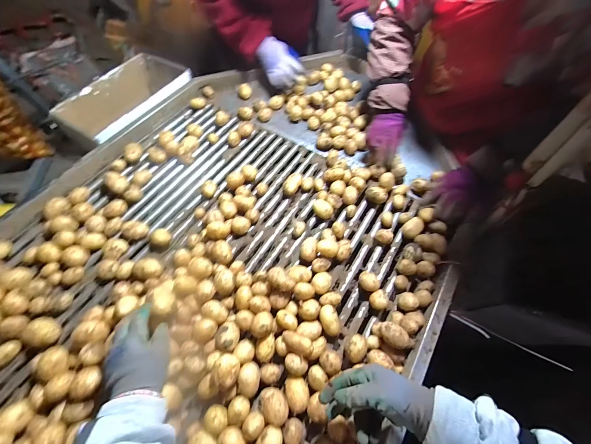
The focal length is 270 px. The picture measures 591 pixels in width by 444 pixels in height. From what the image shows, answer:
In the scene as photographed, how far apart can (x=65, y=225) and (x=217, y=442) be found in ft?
1.992

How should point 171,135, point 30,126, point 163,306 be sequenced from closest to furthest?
point 163,306
point 171,135
point 30,126

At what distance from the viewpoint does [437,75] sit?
0.693m

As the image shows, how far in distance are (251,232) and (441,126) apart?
649 millimetres

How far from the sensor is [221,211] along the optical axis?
68.9cm

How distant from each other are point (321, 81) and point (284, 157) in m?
0.366

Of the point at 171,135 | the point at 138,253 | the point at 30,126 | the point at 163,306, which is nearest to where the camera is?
the point at 163,306

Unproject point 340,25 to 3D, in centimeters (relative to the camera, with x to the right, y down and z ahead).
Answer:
(29.7, -130.1, 177.1)

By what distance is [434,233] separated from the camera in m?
0.674

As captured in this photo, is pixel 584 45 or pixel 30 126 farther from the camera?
pixel 30 126

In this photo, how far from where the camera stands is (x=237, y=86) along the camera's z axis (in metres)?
0.960

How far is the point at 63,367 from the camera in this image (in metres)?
0.508

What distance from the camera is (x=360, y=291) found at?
62.3 centimetres

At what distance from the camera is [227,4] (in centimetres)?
77.1

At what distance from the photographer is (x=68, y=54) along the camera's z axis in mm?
1266

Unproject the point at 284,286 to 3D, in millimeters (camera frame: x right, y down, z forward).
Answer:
(-23, 133, 555)

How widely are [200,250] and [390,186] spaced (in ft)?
1.722

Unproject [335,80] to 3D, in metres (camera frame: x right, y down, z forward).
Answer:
(0.143, -0.510, 0.968)

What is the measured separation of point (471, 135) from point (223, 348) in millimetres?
795

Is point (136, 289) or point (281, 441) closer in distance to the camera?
point (281, 441)

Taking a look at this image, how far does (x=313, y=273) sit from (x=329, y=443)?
0.311 meters

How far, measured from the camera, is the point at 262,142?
0.864m

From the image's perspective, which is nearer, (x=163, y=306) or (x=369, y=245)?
(x=163, y=306)
